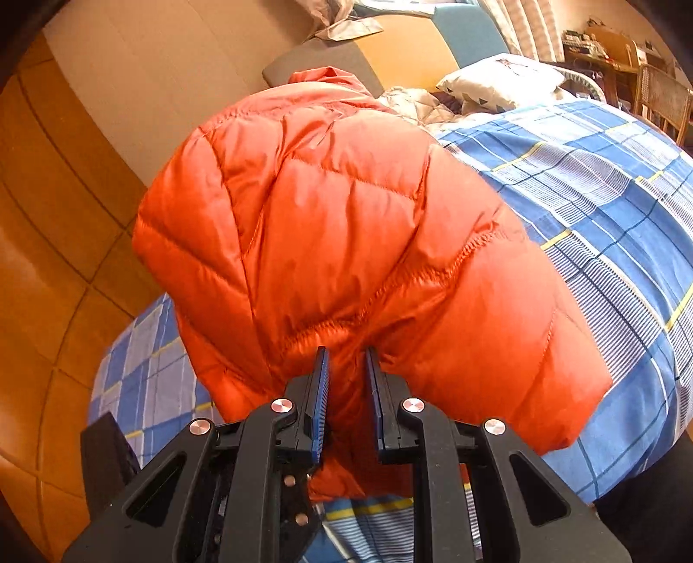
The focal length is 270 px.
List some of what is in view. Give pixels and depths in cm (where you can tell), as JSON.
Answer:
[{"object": "cluttered desk", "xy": [593, 48]}, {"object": "headboard", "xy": [402, 48]}, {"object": "checked bed", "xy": [606, 195]}, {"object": "orange quilted jacket", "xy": [347, 242], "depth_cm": 10.7}]

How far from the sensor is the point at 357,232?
10.6cm

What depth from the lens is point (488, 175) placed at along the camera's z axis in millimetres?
331

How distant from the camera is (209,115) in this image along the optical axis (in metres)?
0.985

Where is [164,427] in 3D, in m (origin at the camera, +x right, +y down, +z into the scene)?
(-0.305, 0.230, 0.322)

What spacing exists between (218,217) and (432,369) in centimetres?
11.1

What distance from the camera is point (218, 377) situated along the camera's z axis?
0.128 metres

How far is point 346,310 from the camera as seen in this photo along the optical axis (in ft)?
0.361

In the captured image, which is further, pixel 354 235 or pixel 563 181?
pixel 563 181

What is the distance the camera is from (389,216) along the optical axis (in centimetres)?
10.6

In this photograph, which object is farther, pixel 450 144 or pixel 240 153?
pixel 450 144

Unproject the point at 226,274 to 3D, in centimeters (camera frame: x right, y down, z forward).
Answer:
(-5.3, -0.7, 10.8)

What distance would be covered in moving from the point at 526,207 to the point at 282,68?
100.2cm

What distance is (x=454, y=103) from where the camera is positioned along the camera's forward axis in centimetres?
70.6

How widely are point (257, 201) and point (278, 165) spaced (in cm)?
2.0

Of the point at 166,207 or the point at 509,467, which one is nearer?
the point at 509,467

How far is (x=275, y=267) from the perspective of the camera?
0.109m
